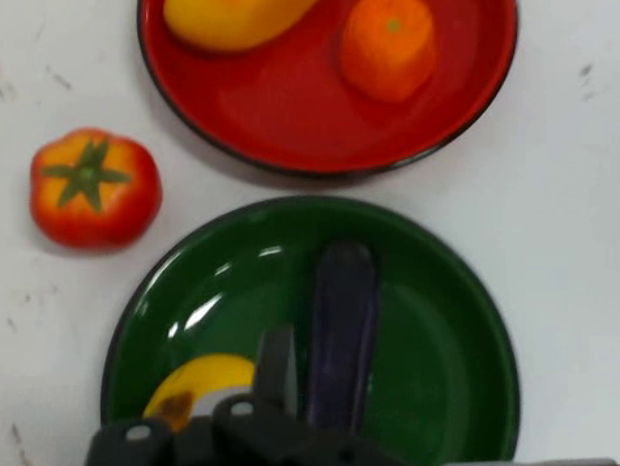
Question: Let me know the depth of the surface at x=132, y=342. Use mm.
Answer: I'd estimate 416 millimetres.

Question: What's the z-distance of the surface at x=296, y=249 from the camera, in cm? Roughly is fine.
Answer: I'd estimate 45 centimetres.

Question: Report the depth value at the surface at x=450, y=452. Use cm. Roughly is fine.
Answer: It's roughly 41 centimetres from the lens.

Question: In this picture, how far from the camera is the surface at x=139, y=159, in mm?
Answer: Roughly 440 millimetres from the viewpoint.

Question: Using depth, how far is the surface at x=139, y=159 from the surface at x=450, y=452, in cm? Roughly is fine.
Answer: It's about 23 centimetres.

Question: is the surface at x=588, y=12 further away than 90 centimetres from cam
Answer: no

